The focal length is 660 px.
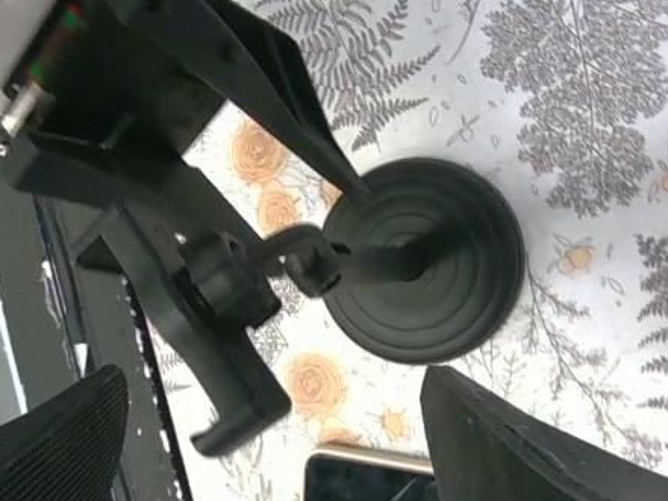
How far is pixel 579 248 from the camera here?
0.339m

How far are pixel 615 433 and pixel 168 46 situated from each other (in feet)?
0.905

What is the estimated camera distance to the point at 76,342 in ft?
1.499

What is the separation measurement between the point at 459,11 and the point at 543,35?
0.045 metres

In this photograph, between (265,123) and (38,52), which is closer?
(38,52)

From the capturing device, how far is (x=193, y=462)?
42.2 cm

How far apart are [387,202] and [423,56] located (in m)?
0.082

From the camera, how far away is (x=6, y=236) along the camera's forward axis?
0.480 metres

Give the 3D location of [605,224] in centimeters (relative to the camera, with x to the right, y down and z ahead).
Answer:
(13.2, -1.2, 33.5)

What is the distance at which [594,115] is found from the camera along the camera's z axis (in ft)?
1.108

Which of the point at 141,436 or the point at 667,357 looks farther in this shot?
the point at 141,436

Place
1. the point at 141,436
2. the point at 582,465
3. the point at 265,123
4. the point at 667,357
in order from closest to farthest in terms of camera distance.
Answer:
the point at 582,465
the point at 265,123
the point at 667,357
the point at 141,436

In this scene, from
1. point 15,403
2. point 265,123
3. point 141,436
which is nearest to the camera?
point 265,123

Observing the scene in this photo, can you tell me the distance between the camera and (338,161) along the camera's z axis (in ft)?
0.880

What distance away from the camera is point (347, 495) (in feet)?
1.215

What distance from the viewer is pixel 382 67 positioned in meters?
0.377

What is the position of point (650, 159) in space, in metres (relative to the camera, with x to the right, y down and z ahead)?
(0.150, -0.043, 0.329)

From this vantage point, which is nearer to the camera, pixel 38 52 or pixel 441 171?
pixel 38 52

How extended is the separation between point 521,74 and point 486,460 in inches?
11.10

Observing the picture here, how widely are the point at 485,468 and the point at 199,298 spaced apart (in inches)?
3.65

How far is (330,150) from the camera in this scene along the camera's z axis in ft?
0.879

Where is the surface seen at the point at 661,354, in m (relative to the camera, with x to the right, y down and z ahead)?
(0.157, 0.051, 0.325)

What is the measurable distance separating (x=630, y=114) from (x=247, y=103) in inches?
7.63
